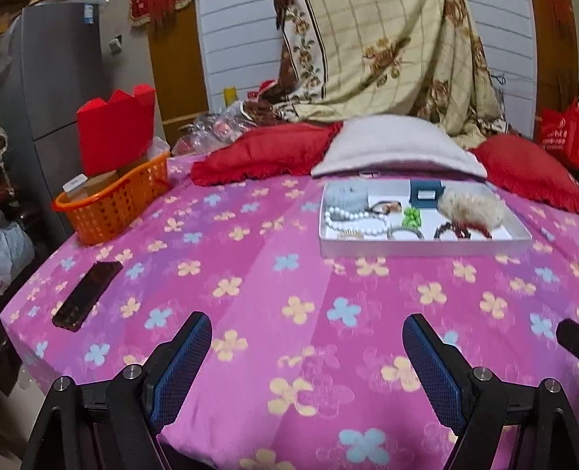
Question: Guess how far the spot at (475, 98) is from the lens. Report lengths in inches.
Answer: Approximately 35.5 inches.

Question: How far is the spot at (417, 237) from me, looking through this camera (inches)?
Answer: It's roughly 15.4 inches from the lens.

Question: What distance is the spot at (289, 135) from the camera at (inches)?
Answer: The camera is 28.1 inches from the spot at (289, 135).

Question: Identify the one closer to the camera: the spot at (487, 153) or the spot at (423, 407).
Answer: The spot at (423, 407), it seems.

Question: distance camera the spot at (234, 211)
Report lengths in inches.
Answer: 21.7 inches.

